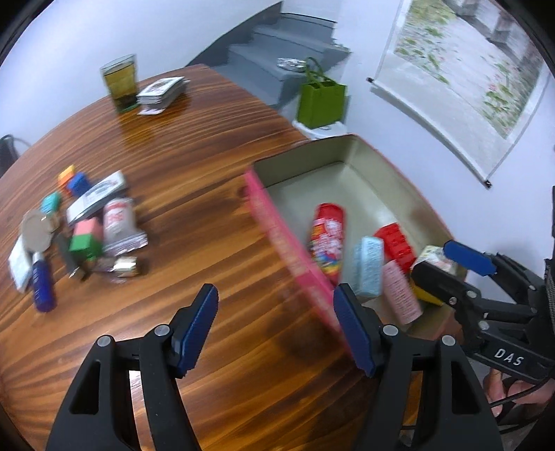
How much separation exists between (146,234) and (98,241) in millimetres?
65

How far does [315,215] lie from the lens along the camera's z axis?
254 millimetres

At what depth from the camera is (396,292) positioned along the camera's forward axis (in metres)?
0.19

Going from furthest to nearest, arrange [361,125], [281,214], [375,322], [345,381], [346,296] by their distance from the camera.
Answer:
[361,125] → [281,214] → [345,381] → [346,296] → [375,322]

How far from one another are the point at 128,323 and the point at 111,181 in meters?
0.19

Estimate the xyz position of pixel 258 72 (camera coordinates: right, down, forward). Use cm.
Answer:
(-11.7, -101.7, 115.3)

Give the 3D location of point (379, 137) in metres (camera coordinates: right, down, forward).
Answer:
(0.589, -0.510, 1.069)

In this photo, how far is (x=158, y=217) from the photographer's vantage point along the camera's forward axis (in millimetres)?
229

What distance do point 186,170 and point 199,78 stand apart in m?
0.40

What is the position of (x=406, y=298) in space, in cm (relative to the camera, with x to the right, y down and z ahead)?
(13.6, 7.5, 18.5)

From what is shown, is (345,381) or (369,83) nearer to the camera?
(345,381)

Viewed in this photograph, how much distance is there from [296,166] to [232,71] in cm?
166.3

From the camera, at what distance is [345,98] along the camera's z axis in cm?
115.1

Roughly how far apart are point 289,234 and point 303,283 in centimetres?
5.6

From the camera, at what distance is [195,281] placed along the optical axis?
197 mm

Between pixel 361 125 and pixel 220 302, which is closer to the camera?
pixel 220 302

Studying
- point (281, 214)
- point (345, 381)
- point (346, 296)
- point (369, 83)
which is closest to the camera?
point (346, 296)

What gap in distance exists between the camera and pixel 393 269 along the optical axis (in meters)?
0.20

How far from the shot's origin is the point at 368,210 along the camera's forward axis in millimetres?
272

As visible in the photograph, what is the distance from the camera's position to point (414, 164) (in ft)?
3.05

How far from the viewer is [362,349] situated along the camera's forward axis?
69 millimetres

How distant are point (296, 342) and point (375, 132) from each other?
4.081ft

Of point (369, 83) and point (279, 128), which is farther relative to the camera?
point (369, 83)
